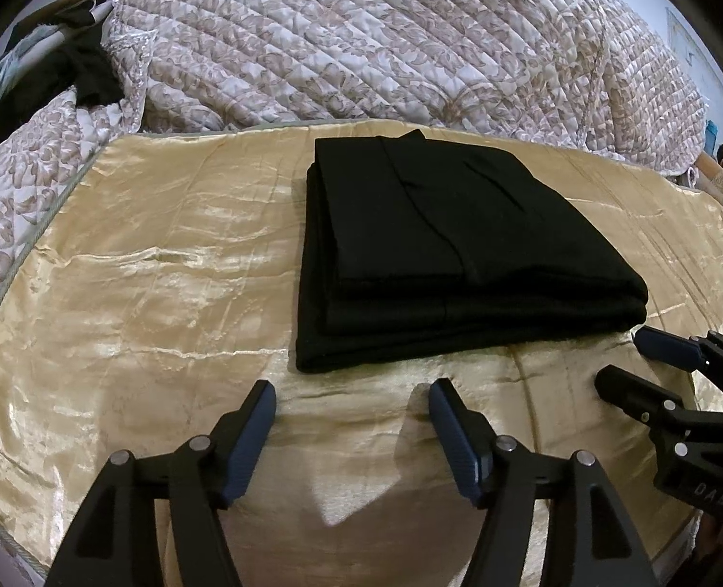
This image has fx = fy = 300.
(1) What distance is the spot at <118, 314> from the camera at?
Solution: 13.5 cm
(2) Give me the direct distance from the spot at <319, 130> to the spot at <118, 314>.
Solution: 29.9 cm
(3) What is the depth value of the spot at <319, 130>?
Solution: 32.1 cm
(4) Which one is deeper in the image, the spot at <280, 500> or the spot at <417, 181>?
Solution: the spot at <417, 181>
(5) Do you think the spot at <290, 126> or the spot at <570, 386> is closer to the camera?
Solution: the spot at <570, 386>
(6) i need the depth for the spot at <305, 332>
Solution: 12.2 cm
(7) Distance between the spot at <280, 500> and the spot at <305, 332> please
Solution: 6.9 cm
